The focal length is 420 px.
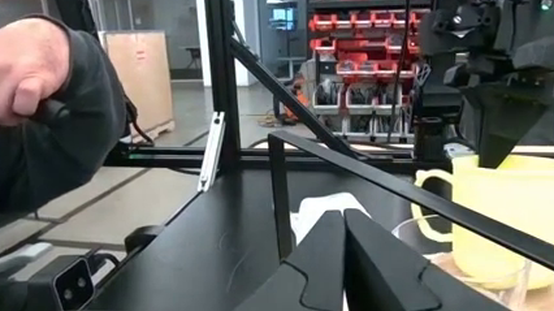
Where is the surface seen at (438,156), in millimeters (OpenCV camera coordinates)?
(275, 2, 700)

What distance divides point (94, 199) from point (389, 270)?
116.24 inches

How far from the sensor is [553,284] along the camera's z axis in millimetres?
314

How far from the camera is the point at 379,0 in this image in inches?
79.95

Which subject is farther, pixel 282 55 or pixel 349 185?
pixel 282 55

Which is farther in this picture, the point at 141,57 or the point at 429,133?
the point at 141,57

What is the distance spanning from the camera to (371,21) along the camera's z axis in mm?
2053

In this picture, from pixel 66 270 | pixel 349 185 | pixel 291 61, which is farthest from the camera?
pixel 291 61

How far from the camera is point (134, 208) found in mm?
2587

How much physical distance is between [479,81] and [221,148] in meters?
0.47

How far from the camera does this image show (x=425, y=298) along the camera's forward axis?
0.06m

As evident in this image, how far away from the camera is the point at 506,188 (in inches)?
11.45

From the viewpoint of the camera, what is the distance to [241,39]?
2.317 ft

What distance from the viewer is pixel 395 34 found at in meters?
2.06

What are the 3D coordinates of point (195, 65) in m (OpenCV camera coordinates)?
(-0.854, -0.951, 4.503)

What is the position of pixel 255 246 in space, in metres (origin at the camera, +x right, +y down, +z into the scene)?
(-0.024, 0.104, 0.485)

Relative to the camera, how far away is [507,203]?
0.948 feet

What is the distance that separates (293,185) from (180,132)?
3.27m

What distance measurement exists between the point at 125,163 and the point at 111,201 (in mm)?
2072

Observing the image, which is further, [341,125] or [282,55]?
[282,55]

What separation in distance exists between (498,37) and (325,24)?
6.229ft

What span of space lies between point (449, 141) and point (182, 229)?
459 mm

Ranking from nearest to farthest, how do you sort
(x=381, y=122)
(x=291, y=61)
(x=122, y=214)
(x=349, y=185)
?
(x=349, y=185)
(x=381, y=122)
(x=122, y=214)
(x=291, y=61)
